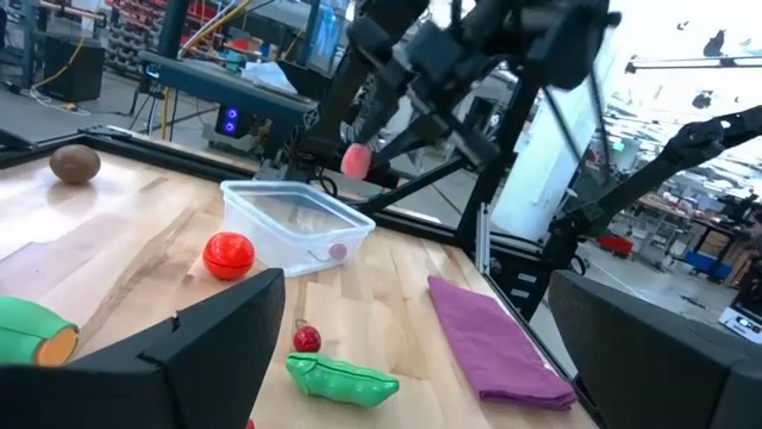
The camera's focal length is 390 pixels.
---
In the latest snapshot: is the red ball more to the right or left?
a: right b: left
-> b
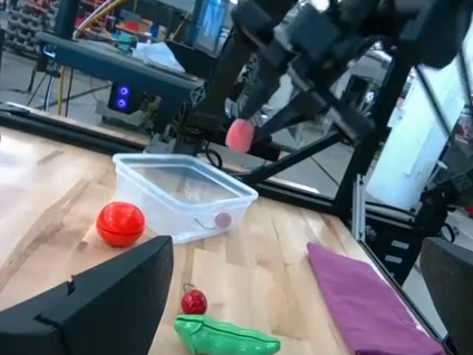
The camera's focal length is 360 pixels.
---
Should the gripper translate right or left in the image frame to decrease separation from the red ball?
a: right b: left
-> b
